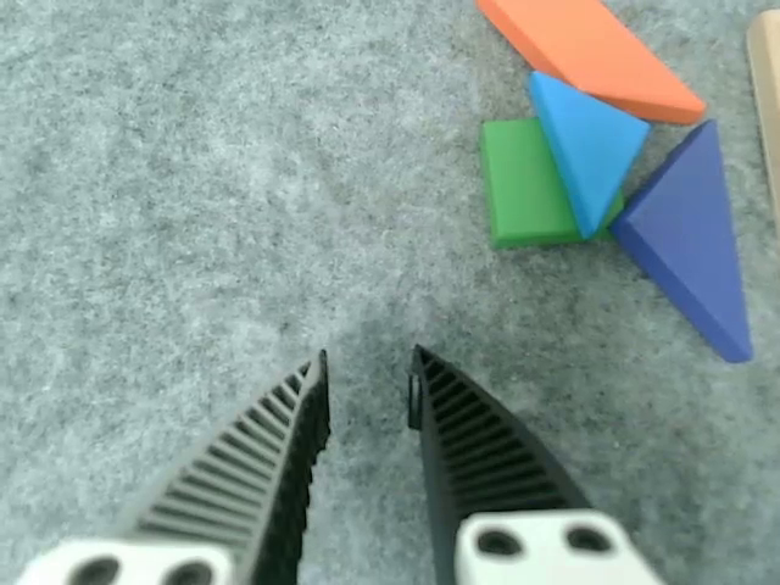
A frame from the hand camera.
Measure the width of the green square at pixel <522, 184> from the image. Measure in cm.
My estimate is 1.9 centimetres.
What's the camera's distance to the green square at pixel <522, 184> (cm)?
The camera is 14.3 centimetres from the green square at pixel <522, 184>.
